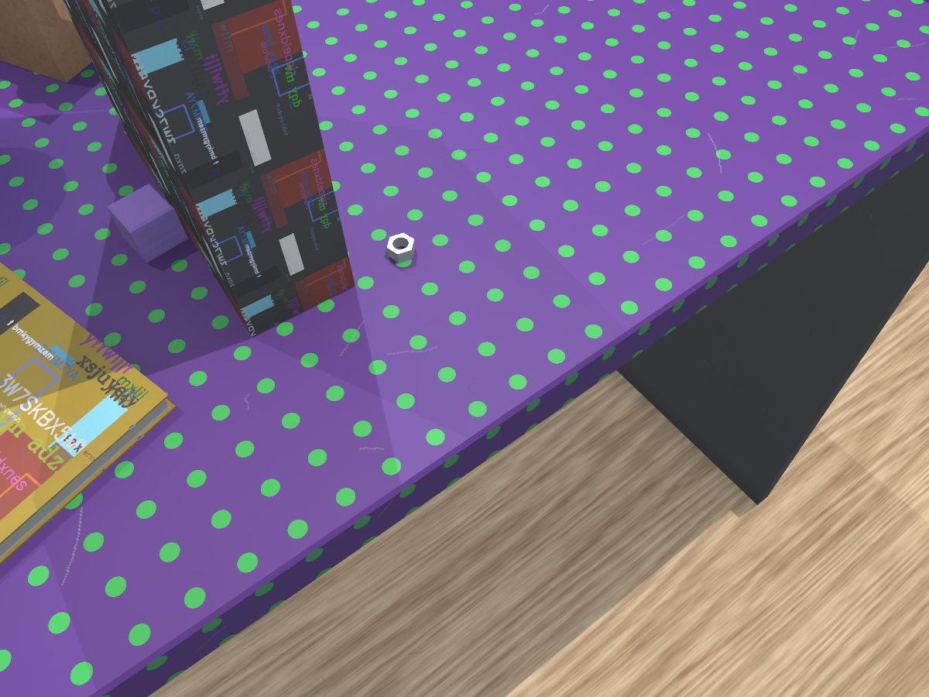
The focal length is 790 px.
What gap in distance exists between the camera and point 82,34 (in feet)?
1.28

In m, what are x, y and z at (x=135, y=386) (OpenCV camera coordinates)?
(-0.148, 0.017, 0.355)

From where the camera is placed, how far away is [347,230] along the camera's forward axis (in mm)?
421

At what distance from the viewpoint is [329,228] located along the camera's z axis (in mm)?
360

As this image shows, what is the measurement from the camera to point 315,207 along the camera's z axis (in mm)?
346

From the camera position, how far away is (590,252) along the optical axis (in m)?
0.41

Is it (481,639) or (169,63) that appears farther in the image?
(481,639)

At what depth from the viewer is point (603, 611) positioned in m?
0.96

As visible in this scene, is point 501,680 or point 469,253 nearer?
point 469,253

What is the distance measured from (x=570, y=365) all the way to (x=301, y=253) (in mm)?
134

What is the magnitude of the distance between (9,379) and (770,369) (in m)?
0.74

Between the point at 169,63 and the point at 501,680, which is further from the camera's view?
the point at 501,680

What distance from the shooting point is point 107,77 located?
38.0 centimetres

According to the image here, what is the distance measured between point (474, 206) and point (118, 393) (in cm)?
20.1

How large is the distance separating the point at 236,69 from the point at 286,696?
0.82 metres

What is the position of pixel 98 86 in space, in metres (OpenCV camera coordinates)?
(-0.230, -0.165, 0.497)

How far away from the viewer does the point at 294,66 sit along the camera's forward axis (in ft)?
0.95
